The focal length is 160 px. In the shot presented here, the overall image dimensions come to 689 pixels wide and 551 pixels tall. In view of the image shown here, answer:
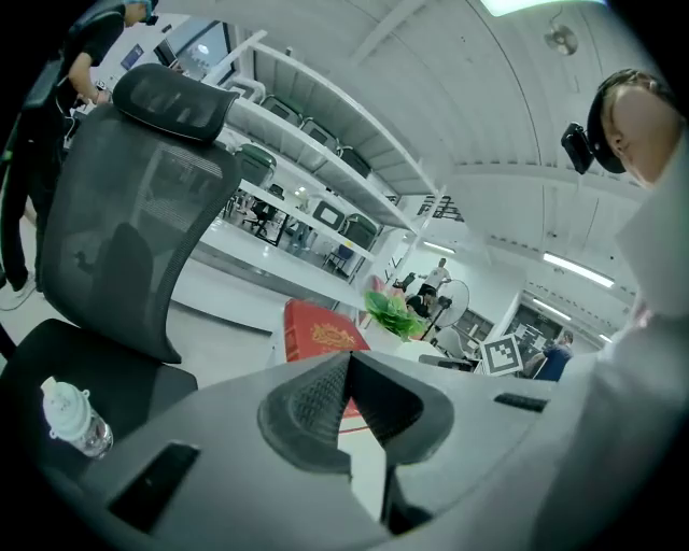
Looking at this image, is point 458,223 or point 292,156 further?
point 458,223

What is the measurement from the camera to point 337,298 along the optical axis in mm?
1291

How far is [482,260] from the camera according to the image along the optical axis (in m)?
3.709

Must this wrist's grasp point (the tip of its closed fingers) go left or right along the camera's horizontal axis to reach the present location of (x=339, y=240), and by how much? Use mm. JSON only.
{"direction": "left", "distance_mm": 60}

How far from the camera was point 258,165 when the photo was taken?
85.2 centimetres

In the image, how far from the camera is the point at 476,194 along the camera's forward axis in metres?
2.111

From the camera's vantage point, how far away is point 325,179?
1347mm

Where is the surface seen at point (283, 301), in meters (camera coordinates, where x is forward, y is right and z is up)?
(1.645, -0.675, -0.321)

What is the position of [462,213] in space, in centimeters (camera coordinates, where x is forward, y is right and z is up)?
(241.9, 202.8, 102.7)

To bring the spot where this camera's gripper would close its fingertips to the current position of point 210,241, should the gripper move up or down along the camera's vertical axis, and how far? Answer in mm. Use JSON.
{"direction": "up", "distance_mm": 226}

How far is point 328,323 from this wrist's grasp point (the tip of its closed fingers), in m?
0.248

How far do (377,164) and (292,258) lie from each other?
1.235 metres

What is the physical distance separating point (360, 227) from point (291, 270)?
633 mm

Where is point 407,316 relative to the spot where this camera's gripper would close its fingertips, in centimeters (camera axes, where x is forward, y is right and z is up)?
(24.3, 13.1, -5.1)

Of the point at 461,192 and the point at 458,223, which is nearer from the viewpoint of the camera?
the point at 461,192

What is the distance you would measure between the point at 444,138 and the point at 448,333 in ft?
8.149

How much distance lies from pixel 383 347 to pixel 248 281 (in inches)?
65.16

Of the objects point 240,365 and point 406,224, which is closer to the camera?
point 240,365

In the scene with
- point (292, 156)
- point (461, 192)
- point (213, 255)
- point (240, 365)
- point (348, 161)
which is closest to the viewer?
point (240, 365)

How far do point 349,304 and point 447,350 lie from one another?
4.566ft

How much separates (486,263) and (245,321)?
5245mm

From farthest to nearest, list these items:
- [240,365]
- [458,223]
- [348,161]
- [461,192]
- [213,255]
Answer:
[458,223]
[461,192]
[213,255]
[348,161]
[240,365]

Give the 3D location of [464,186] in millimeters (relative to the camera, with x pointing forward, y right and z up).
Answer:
(2092, 1881, 1368)

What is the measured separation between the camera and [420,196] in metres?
1.760

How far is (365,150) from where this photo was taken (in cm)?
127.2

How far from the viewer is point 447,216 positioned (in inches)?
161.55

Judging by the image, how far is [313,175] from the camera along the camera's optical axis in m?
1.394
